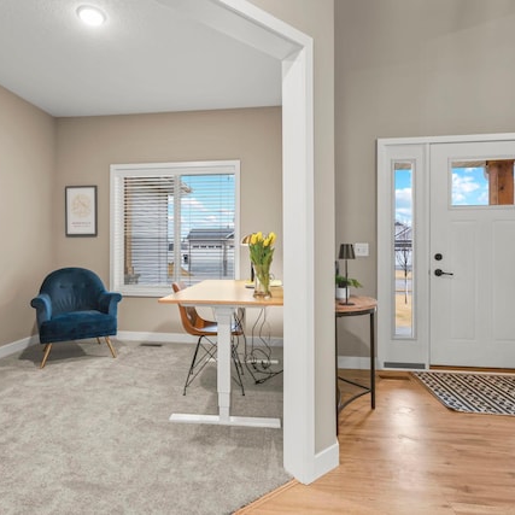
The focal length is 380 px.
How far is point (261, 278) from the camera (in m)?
2.38
